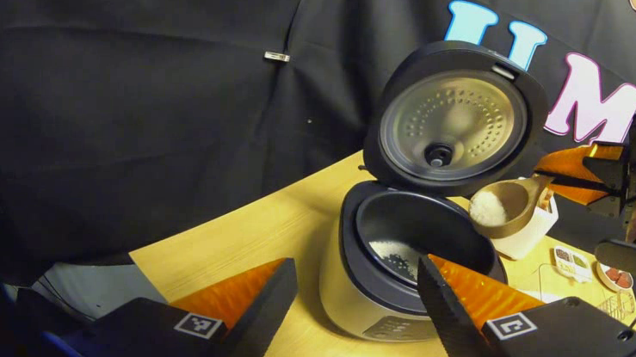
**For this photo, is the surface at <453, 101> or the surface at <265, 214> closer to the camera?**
The surface at <453, 101>.

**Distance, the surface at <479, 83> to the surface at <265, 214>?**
41.8 cm.

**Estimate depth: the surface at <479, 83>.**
25.8 cm.

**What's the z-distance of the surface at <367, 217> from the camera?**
36.5 cm.

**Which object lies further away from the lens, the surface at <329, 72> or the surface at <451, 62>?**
The surface at <329, 72>.

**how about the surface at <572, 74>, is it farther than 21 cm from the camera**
Yep.

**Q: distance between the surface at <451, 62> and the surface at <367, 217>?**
24.5 cm.

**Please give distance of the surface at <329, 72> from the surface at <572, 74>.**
81.3 cm.

